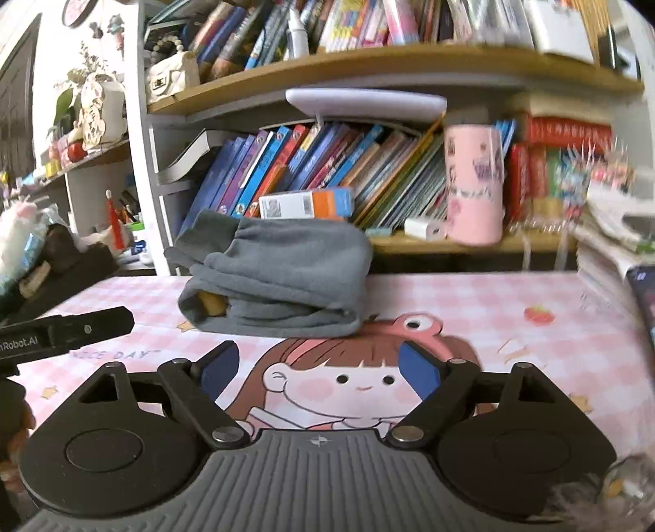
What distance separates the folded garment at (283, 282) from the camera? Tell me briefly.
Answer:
Around 27.8 cm.
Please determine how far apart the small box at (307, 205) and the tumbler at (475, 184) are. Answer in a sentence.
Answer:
That's roughly 24.2 cm.
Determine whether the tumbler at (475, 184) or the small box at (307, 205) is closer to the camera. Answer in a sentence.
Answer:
The tumbler is closer to the camera.
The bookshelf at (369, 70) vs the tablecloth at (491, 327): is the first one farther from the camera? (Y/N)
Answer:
Y
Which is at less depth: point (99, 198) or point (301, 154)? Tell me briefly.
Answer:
Point (301, 154).
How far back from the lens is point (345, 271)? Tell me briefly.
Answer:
Estimated at 29.9 cm.
